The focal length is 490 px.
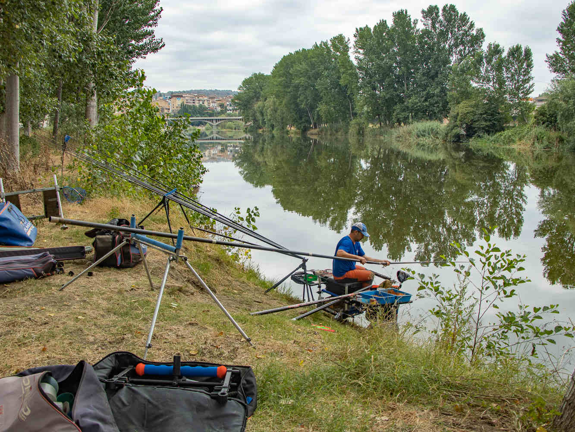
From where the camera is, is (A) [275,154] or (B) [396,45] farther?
(B) [396,45]

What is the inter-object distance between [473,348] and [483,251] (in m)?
5.84

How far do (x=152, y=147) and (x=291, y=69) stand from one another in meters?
70.3

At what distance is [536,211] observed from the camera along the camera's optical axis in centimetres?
1451

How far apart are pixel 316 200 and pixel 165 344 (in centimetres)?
1347

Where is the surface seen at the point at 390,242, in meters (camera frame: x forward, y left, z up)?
(11.45, -2.41, -0.61)

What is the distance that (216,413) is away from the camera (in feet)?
9.70

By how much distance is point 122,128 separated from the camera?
1121 centimetres

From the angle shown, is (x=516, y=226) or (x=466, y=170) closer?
(x=516, y=226)

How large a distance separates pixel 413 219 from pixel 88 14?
10.0 m

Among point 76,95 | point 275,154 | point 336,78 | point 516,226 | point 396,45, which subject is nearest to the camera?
point 516,226

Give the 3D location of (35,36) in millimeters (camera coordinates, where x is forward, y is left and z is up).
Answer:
(8756, 4509, 3216)

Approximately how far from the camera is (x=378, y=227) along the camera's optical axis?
42.5 ft

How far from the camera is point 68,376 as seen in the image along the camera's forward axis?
2.88m

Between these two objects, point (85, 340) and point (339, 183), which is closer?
point (85, 340)

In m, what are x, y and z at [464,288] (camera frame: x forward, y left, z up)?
(5.07, -1.83, -0.75)

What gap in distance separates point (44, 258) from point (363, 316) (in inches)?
174

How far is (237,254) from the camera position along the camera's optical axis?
989 cm

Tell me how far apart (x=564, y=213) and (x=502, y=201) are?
224 cm

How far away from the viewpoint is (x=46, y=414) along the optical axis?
247cm

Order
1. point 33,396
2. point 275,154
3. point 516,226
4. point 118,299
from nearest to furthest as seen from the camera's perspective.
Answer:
point 33,396 → point 118,299 → point 516,226 → point 275,154

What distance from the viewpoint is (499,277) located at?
4.89m

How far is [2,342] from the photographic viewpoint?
154 inches
